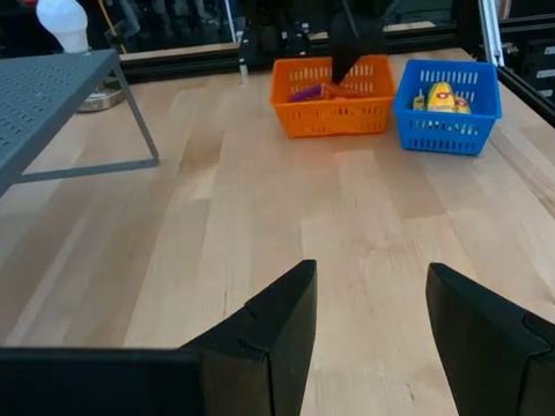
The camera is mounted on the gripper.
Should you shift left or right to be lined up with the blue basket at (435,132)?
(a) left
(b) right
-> b
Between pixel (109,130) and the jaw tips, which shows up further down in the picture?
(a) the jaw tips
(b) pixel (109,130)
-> a
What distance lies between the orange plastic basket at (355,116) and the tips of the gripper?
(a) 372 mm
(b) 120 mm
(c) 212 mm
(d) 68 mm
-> a
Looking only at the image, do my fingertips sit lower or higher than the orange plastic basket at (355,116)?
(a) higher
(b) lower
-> b
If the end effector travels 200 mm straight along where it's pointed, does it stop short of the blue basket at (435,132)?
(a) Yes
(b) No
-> a
